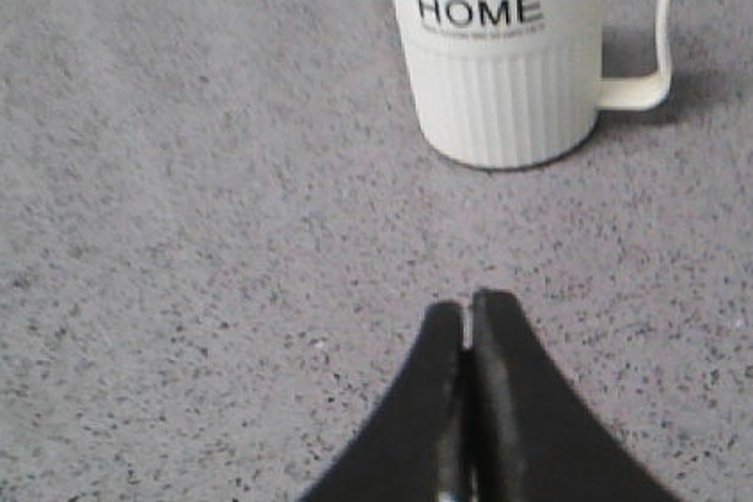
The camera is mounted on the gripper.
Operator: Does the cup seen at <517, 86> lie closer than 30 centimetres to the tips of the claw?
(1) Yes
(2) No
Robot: 1
